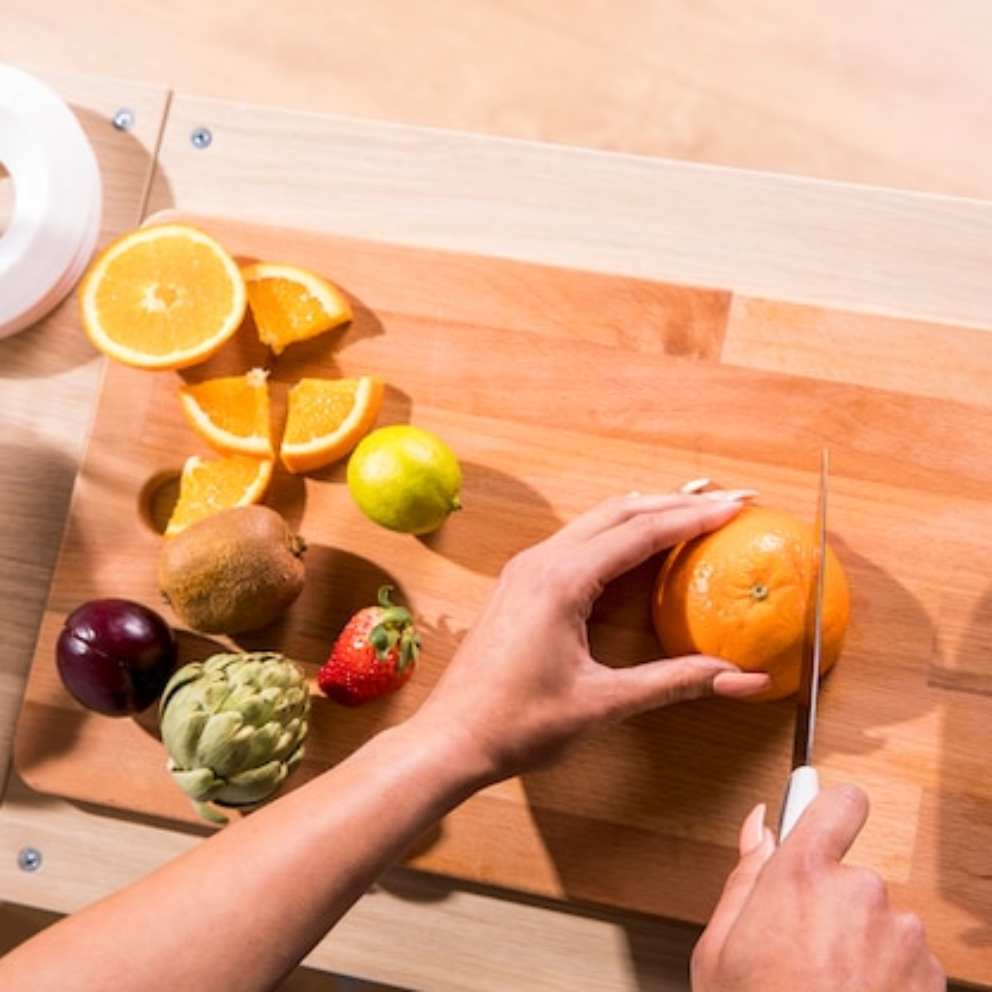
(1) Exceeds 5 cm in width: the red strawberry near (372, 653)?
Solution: no
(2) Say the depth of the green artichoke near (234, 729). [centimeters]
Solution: about 86.0 cm
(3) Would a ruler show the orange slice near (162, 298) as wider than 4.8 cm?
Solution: yes
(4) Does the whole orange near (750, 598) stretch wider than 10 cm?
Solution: no
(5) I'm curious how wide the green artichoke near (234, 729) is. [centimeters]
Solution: about 6.4 cm
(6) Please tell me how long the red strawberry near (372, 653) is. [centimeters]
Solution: about 5.0 cm
